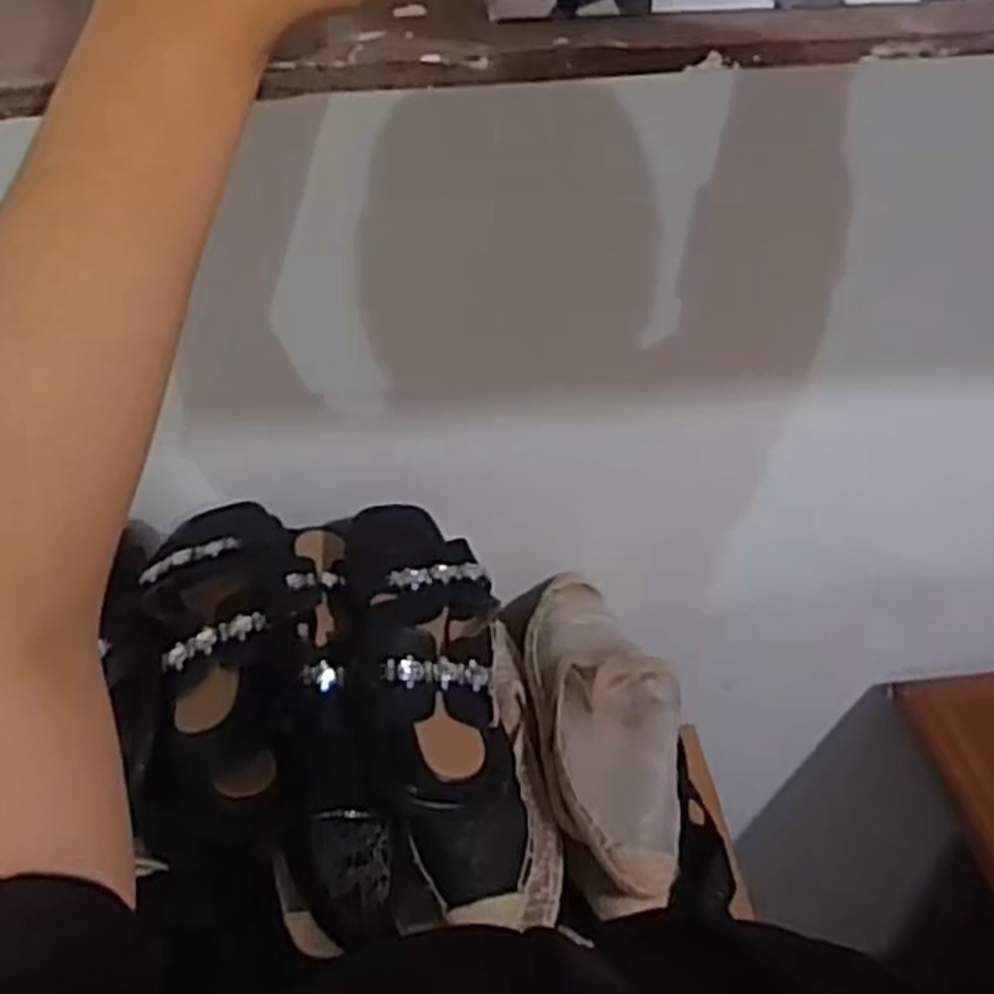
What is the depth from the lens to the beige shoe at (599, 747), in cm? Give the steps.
Opposite edges: (578, 575), (640, 913)
Real span across the line of sight ≈ 27.3 cm
Span in pixels = √((640 - 578)² + (913 - 575)²) = 344 px
Focal length ≈ 980 px
Distance = focal length · real span / span in pixels = 980 · 27.3 / 344 = 77.8 cm
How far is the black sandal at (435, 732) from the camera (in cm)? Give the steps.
Opposite edges: (402, 505), (460, 908)
Real span across the line of sight ≈ 29.8 cm
Span in pixels = √((460 - 402)² + (908 - 505)²) = 407 px
Distance = focal length · real span / span in pixels = 980 · 29.8 / 407 = 71.8 cm
